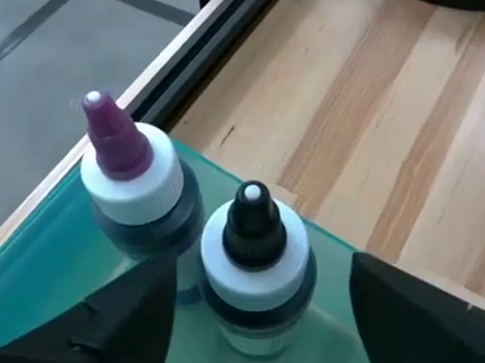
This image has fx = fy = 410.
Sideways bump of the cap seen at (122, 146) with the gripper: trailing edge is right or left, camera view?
right
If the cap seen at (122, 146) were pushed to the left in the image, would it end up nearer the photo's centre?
no
